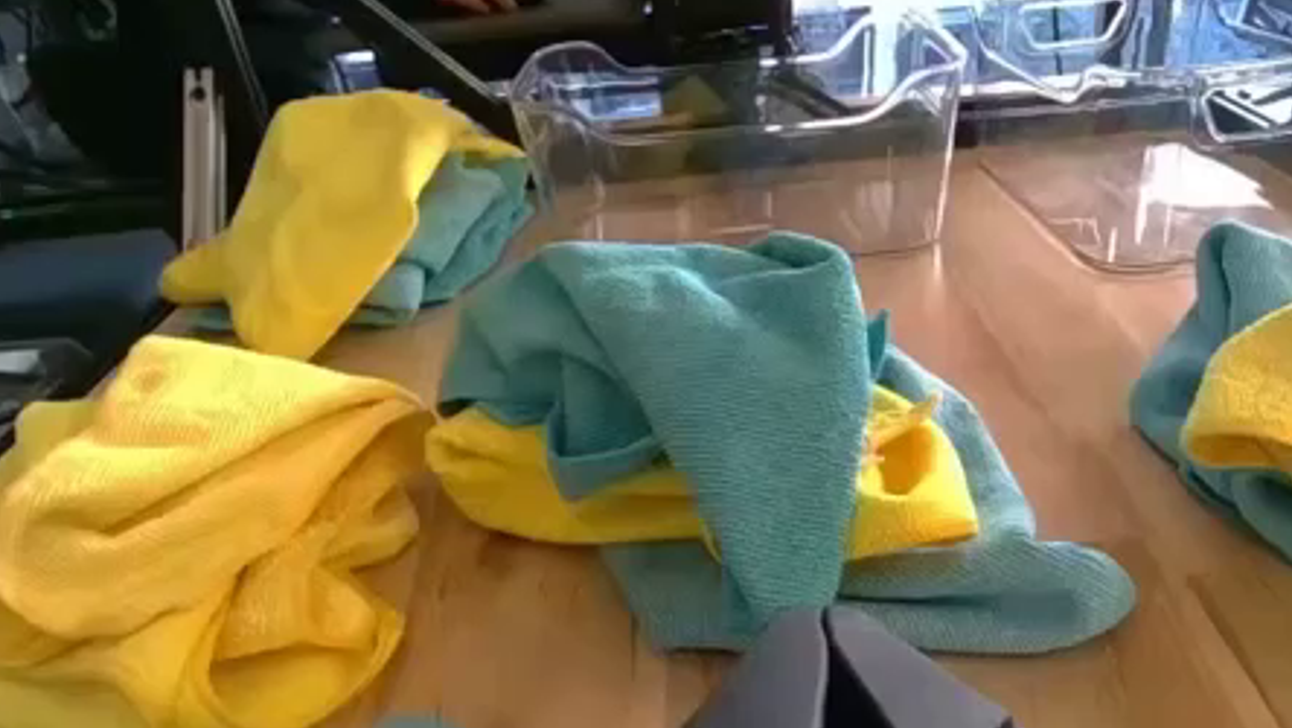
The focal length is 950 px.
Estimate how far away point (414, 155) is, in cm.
51.8
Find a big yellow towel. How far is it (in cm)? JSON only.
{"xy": [912, 511], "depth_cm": 28.1}
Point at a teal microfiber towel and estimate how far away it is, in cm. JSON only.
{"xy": [1255, 269], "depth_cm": 37.5}
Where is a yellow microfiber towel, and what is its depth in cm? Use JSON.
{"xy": [356, 147], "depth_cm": 53.8}
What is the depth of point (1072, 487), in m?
0.36
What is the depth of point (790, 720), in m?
0.08
